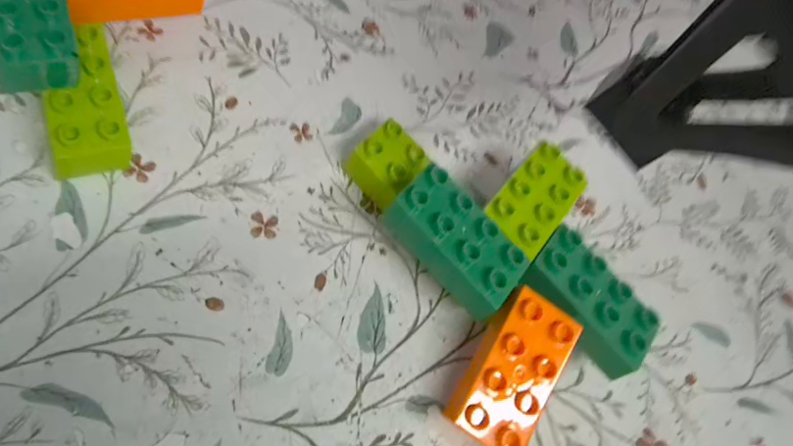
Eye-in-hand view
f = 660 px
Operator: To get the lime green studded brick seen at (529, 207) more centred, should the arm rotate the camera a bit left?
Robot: no
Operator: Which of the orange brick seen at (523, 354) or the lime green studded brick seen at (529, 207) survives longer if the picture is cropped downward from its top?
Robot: the orange brick
